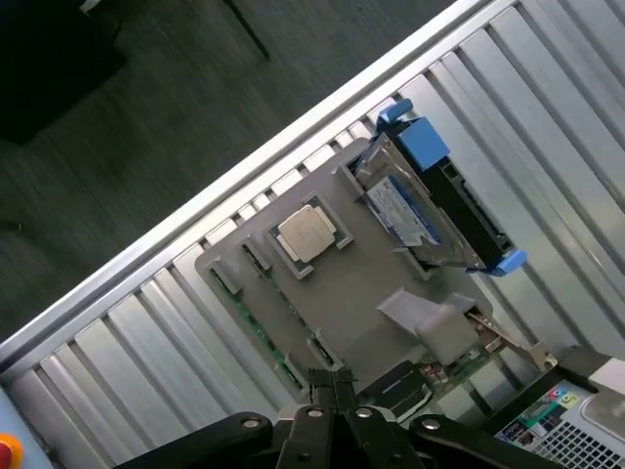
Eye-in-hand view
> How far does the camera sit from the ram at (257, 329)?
That's 34.9 centimeters.
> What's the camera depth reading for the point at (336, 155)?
Looks like 37.5 centimeters.
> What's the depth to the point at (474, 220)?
22.5 centimeters, roughly.
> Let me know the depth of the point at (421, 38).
Depth: 38.6 centimeters.
